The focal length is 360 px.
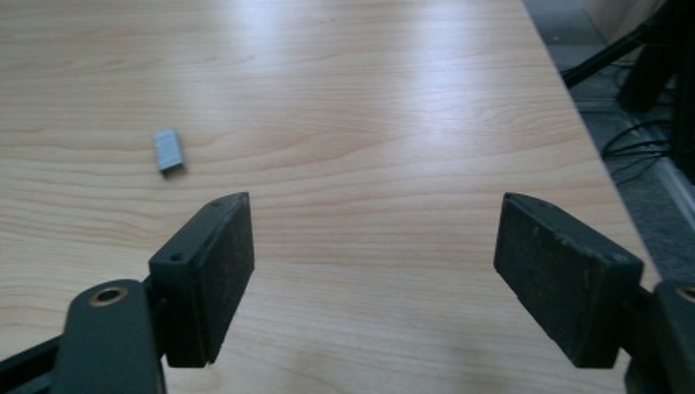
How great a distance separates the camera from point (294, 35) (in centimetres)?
29.9

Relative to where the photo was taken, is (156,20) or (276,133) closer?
(276,133)

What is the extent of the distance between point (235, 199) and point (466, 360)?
89mm

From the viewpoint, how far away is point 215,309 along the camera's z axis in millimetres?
72

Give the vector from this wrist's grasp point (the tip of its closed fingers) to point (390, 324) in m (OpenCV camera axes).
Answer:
(0.007, 0.039, 0.014)

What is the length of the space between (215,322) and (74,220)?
0.153 metres

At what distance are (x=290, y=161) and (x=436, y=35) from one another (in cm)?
16.5

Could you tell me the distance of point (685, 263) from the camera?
84.8 cm

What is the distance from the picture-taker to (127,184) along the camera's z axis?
192 millimetres

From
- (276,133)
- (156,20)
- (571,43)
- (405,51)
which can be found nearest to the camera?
(276,133)

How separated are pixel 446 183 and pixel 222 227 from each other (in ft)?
0.385

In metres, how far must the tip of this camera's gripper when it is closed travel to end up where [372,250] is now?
0.039

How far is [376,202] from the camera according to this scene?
0.541ft

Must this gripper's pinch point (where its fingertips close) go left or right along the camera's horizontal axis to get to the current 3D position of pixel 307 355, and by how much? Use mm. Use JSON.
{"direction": "left", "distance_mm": 22}

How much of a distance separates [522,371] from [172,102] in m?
0.252

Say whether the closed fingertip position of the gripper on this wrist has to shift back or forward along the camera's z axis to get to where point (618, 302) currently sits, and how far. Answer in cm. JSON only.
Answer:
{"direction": "back", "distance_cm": 4.7}

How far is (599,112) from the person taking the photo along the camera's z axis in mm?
1248

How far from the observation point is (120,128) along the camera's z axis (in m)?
0.230

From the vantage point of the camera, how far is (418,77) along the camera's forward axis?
9.20 inches

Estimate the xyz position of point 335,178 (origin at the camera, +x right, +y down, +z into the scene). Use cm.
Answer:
(-0.6, -0.9, 17.8)

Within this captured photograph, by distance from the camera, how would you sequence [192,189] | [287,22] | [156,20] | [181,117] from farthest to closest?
[156,20] > [287,22] > [181,117] > [192,189]

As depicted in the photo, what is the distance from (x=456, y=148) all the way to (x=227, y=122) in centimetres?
13.8

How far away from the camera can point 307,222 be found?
16.1 centimetres

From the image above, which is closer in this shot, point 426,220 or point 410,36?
point 426,220

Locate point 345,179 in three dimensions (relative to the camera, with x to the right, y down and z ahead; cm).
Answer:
(-0.1, -0.8, 17.7)

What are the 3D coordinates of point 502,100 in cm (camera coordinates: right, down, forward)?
(9.0, -5.5, 20.6)

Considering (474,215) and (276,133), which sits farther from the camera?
(276,133)
